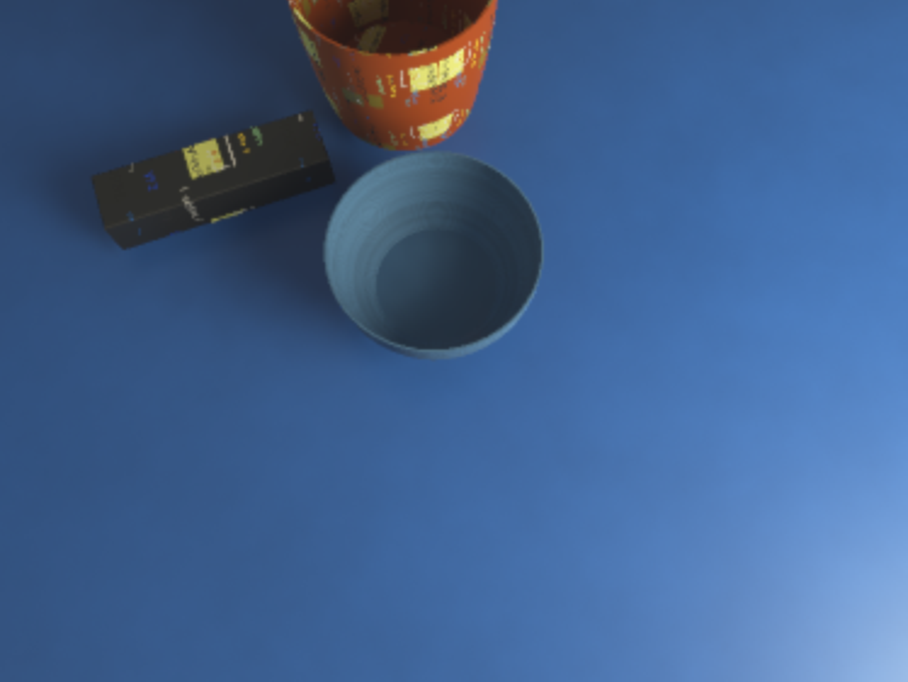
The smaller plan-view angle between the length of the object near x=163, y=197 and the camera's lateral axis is 20°.
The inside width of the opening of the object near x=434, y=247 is 4in.
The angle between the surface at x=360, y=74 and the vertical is 3°.
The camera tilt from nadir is 18°.
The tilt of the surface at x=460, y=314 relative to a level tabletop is 0°.
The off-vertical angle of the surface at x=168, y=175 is 90°.
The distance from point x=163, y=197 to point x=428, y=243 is 5in.
